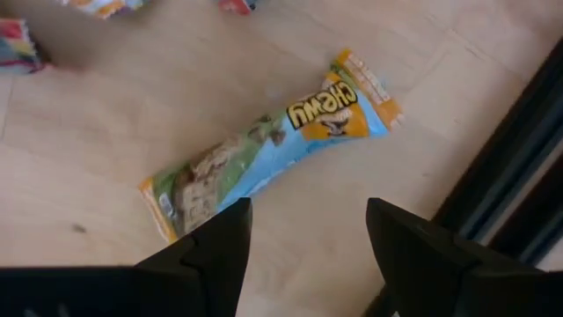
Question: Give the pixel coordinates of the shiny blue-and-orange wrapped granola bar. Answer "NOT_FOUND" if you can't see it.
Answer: <273, 145>

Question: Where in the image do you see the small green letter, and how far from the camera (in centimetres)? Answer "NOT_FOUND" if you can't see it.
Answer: NOT_FOUND

